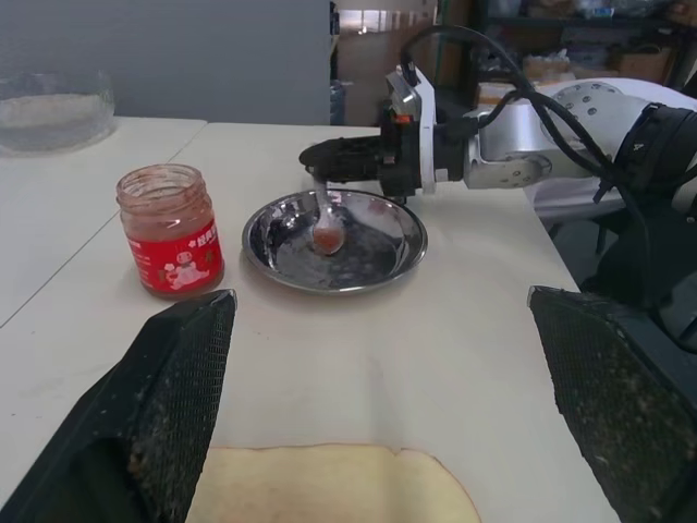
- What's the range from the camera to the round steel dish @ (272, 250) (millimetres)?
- I'd estimate 335 mm.
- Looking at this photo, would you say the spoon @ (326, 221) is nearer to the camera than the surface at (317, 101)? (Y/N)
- Y
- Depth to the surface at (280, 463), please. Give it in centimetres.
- Approximately 19.4 cm.
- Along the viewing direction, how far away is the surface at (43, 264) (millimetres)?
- About 334 mm from the camera.
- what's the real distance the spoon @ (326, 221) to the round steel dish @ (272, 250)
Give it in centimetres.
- Somewhere around 5.5 cm.
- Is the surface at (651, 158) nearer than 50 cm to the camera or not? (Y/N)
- Y
